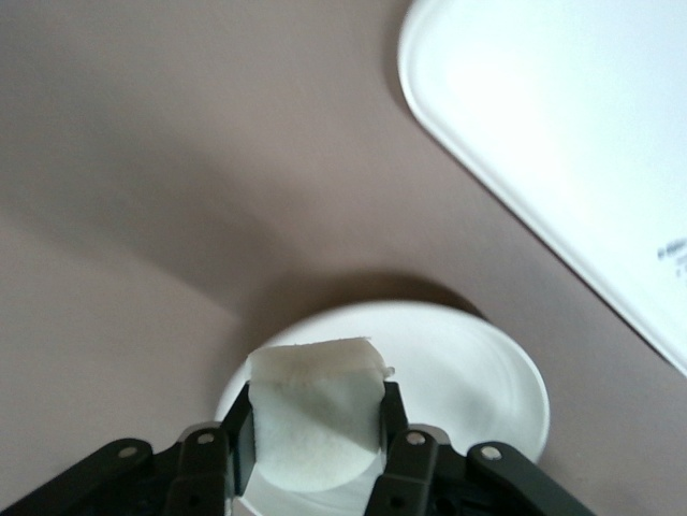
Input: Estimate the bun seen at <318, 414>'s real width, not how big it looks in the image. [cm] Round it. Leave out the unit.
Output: 4
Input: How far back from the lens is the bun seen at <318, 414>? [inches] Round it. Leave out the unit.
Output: 5
